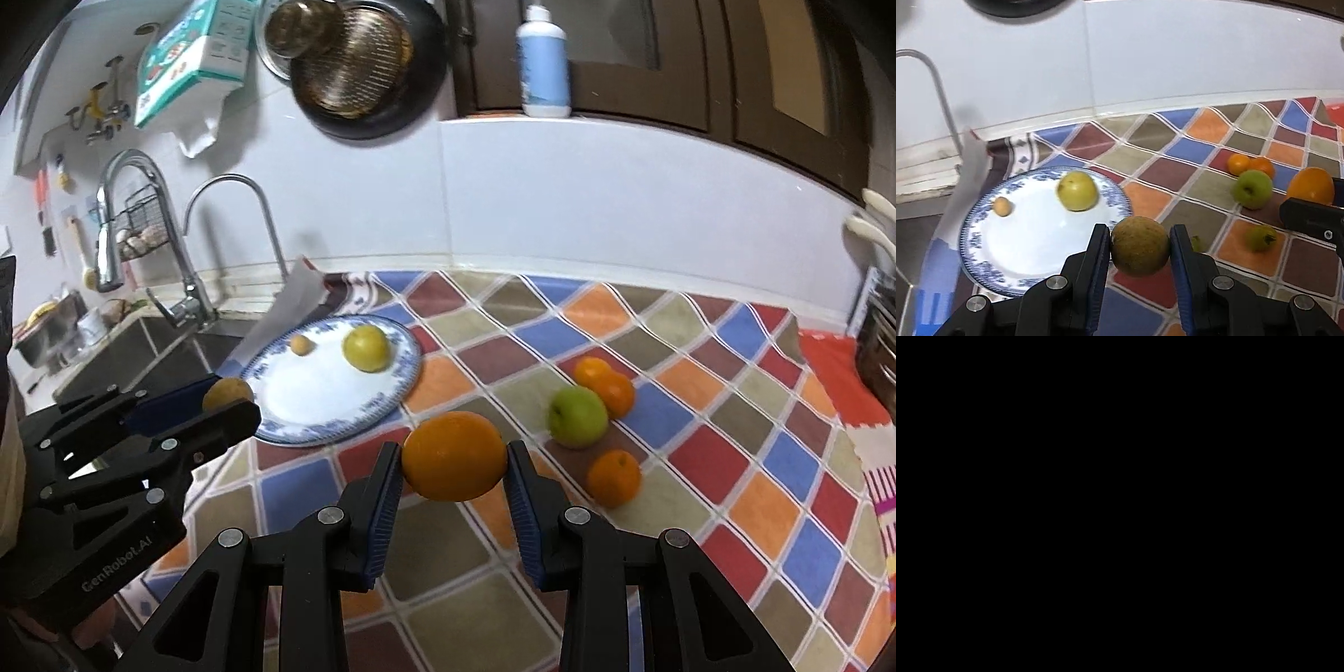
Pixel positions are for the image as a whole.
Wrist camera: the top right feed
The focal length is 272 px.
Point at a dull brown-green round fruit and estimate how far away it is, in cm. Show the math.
Pixel: (1139, 245)
Opposite edges: (1140, 216), (1140, 277)
Size in the image = 277 − 216 = 61 px
Physical size ≈ 2.6 cm
Depth = focal length × physical size / size in the image = 272 × 2.6 / 61 = 11.6 cm
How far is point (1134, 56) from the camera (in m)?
0.437
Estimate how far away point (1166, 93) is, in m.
0.490
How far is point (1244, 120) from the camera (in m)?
0.503
